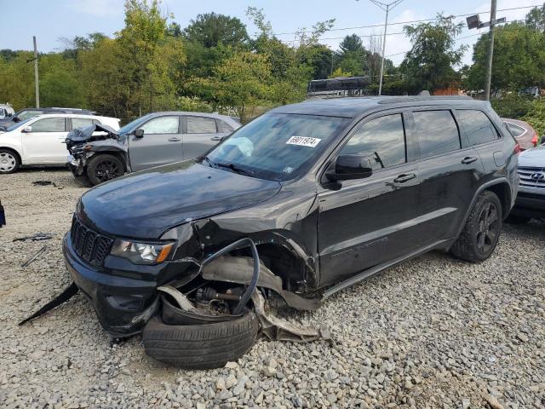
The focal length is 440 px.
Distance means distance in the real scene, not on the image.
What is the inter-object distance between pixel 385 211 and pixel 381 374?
1379mm

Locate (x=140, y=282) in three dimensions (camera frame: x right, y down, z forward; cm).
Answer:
(-82, 49, 273)

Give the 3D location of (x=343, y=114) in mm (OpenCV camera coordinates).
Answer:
(613, -775, 3764)

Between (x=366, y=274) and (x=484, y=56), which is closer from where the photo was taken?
(x=366, y=274)

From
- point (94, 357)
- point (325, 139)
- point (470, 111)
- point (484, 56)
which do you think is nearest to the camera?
point (94, 357)

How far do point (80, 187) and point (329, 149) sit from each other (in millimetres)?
7460

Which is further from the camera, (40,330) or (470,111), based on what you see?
(470,111)

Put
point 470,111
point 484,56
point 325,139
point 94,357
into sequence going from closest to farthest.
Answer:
1. point 94,357
2. point 325,139
3. point 470,111
4. point 484,56

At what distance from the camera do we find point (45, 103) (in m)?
33.0

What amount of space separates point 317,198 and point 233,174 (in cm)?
74

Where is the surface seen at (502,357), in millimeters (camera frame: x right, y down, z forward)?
(1663, 1104, 3150)

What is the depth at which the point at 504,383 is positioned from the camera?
2857 mm

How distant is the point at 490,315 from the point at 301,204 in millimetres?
2017

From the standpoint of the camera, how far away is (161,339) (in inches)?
106

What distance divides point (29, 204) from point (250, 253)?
6.05 m

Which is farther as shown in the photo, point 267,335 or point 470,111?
point 470,111

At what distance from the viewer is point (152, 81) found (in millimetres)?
22578

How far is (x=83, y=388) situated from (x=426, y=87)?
4388 cm

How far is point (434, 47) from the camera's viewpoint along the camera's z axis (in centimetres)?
4116

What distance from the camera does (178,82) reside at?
2773 centimetres

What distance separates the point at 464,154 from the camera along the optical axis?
4445 mm

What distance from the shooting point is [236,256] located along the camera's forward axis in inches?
122

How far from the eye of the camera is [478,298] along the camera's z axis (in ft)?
13.4
